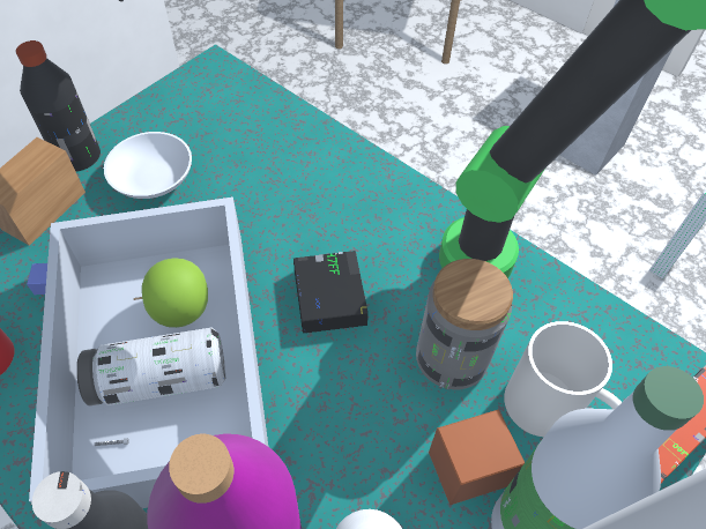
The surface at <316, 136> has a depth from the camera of 35 inches.
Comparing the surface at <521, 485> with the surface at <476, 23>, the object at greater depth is the surface at <476, 23>.
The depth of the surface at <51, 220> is 31 inches.
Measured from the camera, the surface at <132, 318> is 28 inches away.
